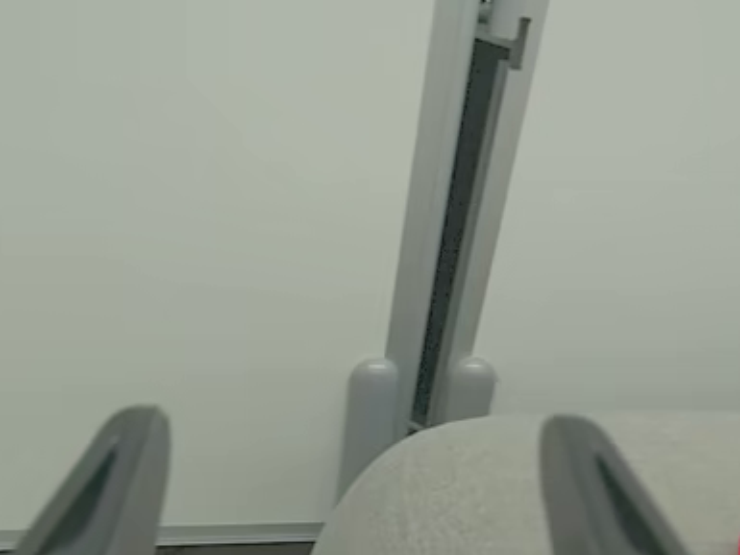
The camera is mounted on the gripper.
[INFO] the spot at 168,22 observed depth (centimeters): 59.9
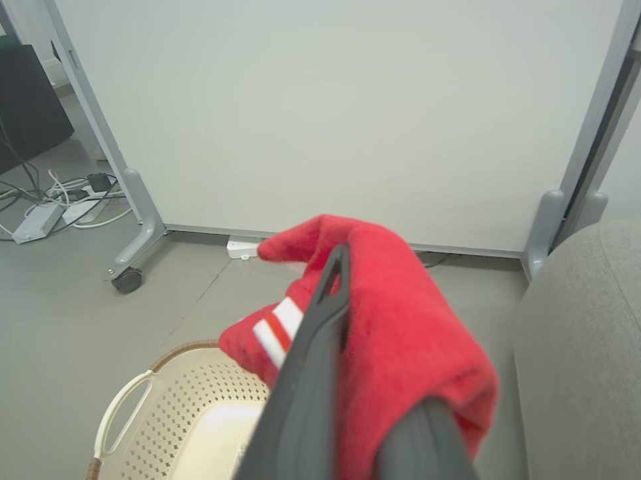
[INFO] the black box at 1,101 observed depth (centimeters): 146.6
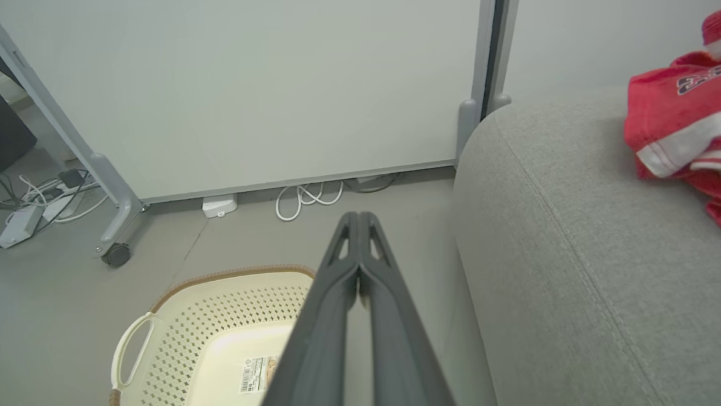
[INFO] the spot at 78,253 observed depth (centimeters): 82.3
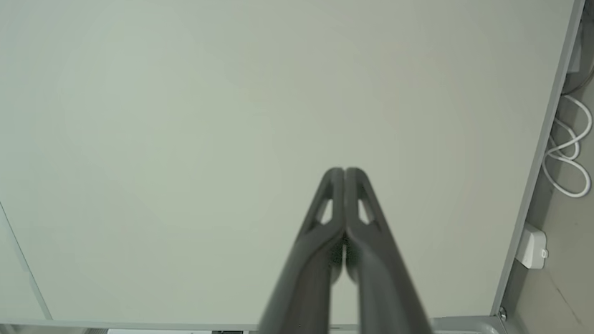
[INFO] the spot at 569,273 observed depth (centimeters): 66.0
